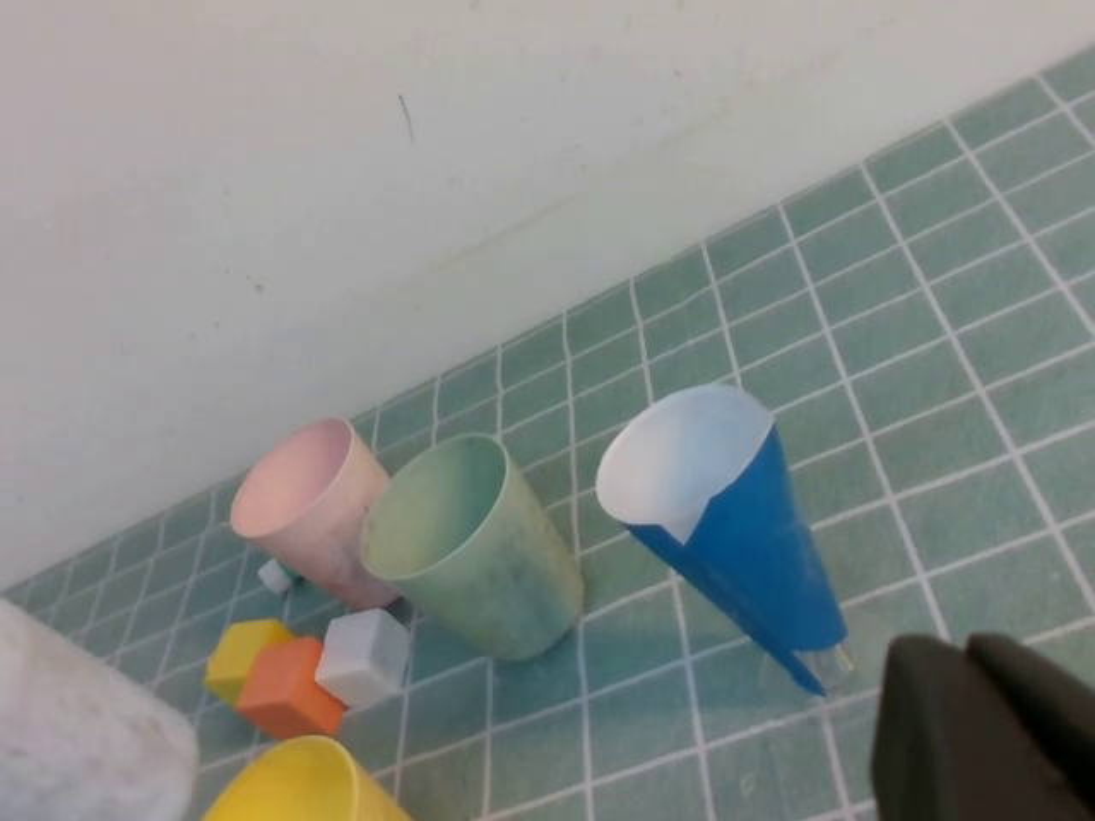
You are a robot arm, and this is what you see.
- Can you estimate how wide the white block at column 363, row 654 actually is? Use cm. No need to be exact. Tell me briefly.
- 4 centimeters
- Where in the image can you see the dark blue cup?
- column 736, row 515
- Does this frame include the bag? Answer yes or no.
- No.
